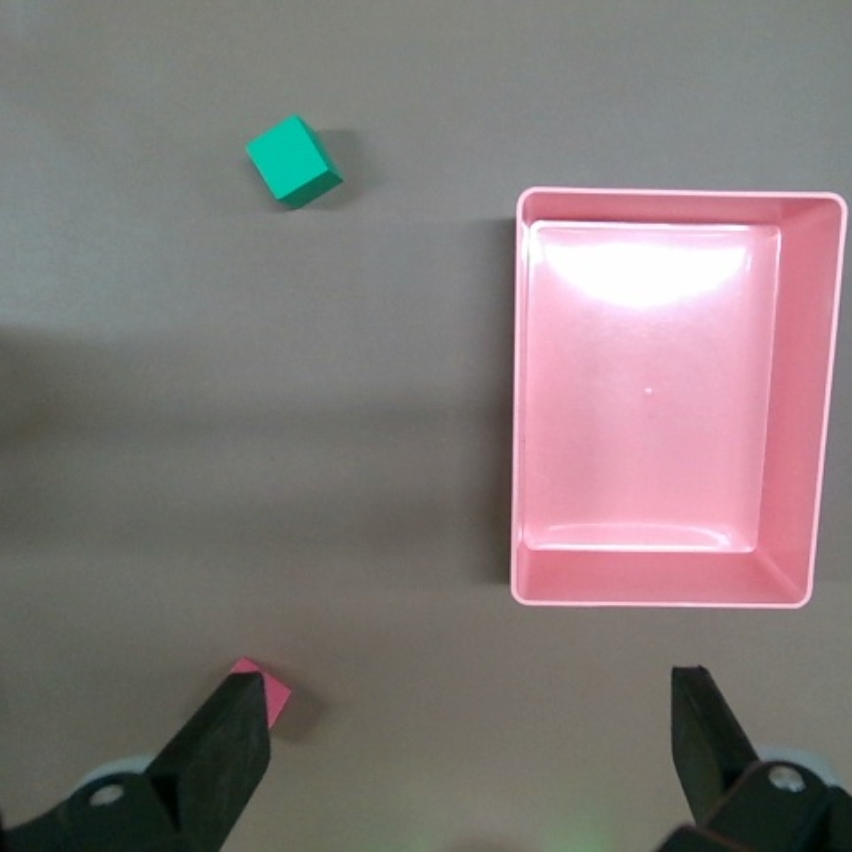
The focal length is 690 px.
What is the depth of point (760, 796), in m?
0.101
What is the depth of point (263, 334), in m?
0.612
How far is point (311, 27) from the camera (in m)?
0.564
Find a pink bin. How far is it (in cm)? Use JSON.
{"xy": [678, 311], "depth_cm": 60.3}
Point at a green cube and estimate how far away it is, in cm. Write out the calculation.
Location: (288, 155)
Edges: (264, 181), (322, 145)
Size in pixels = √((322 - 264)² + (181 - 145)²) = 68 px
Physical size ≈ 5.4 cm
Distance from the camera = focal length × physical size / size in pixels = 690 × 5.4 / 68 = 54.8 cm
